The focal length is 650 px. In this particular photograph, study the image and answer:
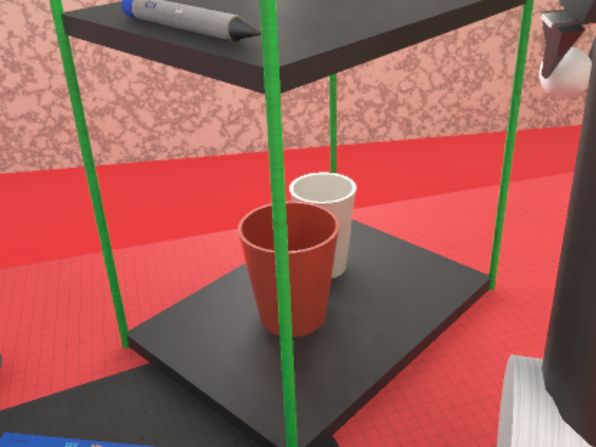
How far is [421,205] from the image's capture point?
2.797 ft

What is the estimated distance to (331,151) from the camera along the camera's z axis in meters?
0.770

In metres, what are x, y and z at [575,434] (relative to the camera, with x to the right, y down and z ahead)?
(0.152, 0.116, 0.353)

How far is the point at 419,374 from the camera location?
0.584 m

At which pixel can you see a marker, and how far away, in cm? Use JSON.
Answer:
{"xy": [188, 17], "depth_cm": 40.6}

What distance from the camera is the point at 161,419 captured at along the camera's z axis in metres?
0.553

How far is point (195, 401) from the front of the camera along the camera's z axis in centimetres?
56.7

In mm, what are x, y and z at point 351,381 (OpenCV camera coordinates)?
(46, 135, 559)

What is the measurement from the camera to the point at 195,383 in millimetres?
565

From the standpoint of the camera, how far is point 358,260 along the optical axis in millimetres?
719

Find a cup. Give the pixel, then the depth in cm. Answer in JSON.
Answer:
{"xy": [304, 264], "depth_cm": 55.9}

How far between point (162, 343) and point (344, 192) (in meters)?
0.237

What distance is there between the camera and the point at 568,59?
68.2 centimetres
